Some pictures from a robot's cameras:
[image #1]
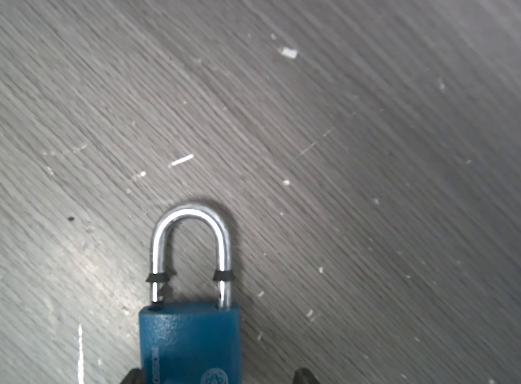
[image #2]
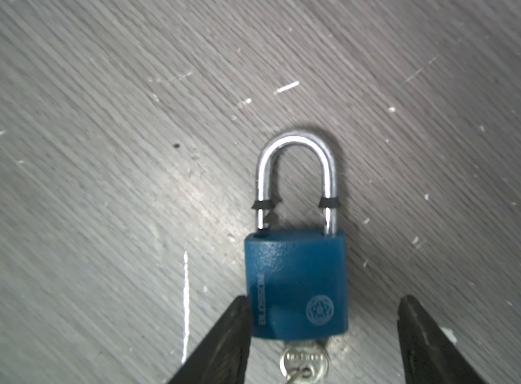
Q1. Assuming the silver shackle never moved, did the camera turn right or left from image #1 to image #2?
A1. Left

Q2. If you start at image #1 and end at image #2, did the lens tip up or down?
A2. Down

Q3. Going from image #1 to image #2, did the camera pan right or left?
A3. Left

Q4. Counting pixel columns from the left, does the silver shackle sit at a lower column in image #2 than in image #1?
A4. No

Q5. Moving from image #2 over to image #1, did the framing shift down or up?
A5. Up

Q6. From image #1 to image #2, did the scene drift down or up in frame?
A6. Up

